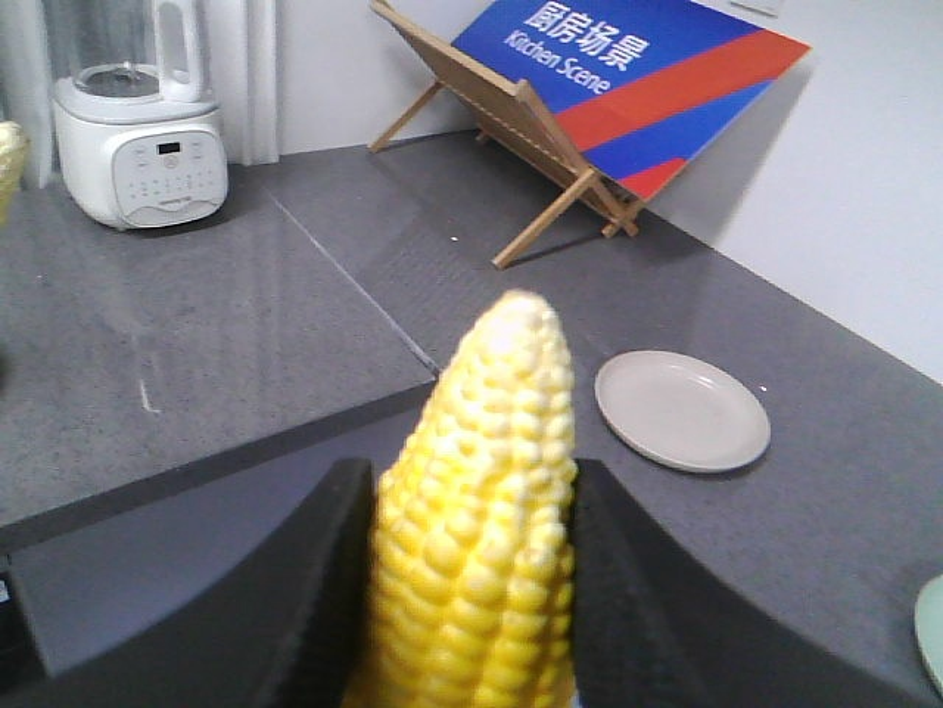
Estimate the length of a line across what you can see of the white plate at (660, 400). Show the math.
Real size ~ 20.0 cm
Opposite edges: (599, 370), (763, 452)
Apparent size = sqrt((763 - 599)**2 + (452 - 370)**2) = 183 px
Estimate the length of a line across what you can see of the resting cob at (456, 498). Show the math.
Real size ~ 2.9 cm
Opposite edges: (379, 498), (570, 500)
Apparent size = sqrt((570 - 379)**2 + (500 - 498)**2) = 191 px
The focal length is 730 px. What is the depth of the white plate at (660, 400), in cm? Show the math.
Distance from the camera = focal length * real size / apparent size = 730 * 20.0 / 183 = 79.8 cm
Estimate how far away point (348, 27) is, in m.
1.235
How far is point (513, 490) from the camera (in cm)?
10.3
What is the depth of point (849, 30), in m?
0.967
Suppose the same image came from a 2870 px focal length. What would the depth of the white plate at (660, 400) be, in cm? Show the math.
Distance from the camera = focal length * real size / apparent size = 2870 * 20.0 / 183 = 313.7 cm
